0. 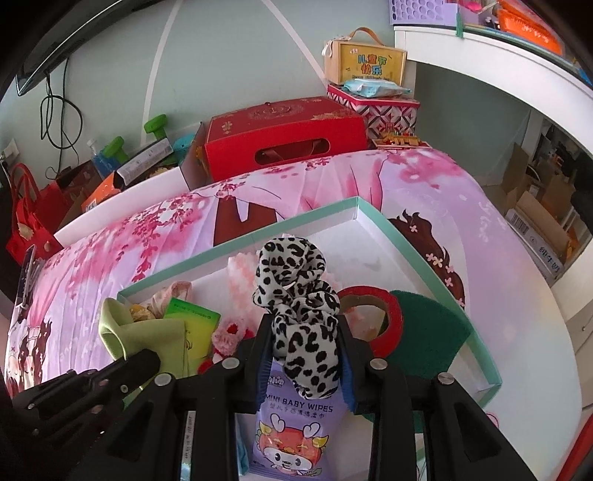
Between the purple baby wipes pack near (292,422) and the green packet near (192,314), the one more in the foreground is the purple baby wipes pack.
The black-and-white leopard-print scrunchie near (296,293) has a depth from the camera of 12.3 centimetres.
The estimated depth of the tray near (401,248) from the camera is 19.9 centimetres.
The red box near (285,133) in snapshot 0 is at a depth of 39.3 centimetres.
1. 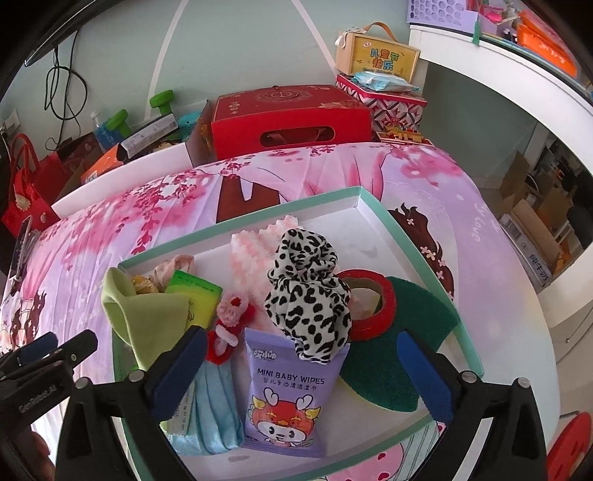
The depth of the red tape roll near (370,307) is 16.5 centimetres.
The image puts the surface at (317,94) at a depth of 44.0 centimetres.
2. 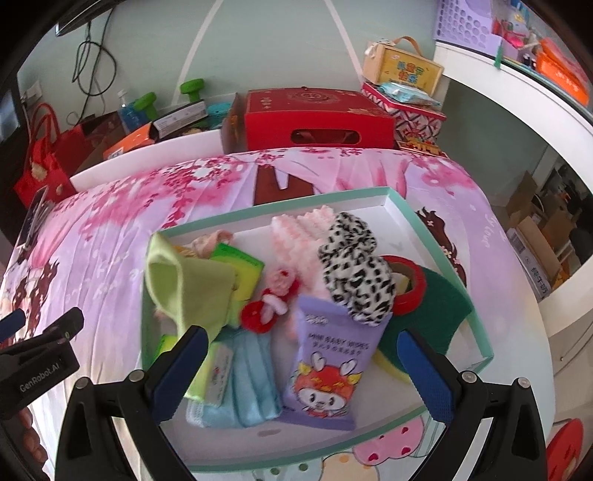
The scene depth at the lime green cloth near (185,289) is 12.8 centimetres.
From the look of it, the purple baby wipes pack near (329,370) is 13.8 centimetres from the camera.
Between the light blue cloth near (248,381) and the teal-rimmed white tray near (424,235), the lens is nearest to the light blue cloth.
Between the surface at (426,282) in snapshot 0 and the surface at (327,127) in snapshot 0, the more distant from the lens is the surface at (327,127) in snapshot 0.
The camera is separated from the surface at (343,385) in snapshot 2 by 13.5 centimetres.
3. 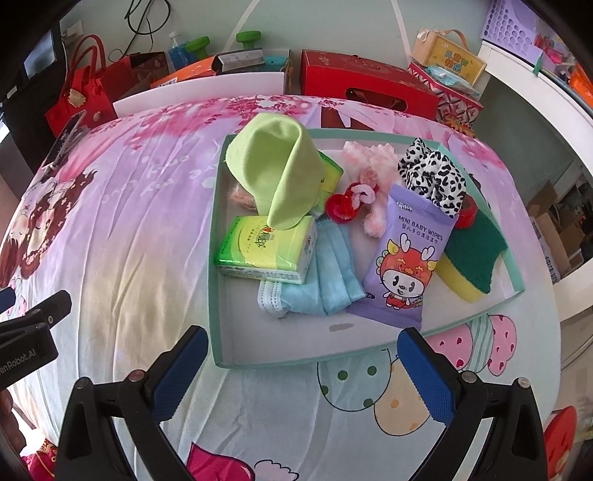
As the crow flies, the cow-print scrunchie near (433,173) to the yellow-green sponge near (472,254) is 8.7 centimetres.
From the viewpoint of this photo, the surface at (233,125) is 27.6 centimetres away.
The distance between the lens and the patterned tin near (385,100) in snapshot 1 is 42.2 centimetres.
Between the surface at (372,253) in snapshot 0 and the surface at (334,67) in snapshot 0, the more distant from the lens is the surface at (334,67) in snapshot 0.
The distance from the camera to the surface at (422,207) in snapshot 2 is 28.3 centimetres.
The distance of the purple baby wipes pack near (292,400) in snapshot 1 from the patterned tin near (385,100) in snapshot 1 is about 60.0 centimetres.
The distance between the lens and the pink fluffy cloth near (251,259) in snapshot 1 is 19.9 centimetres.
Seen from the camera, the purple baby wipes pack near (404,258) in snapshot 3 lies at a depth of 15.2 centimetres.
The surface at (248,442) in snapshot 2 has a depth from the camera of 13.4 centimetres.
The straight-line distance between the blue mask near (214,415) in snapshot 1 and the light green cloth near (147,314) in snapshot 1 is 8.5 centimetres.
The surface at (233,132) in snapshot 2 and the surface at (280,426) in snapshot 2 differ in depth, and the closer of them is the surface at (280,426) in snapshot 2.
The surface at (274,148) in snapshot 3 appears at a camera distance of 15.1 centimetres.
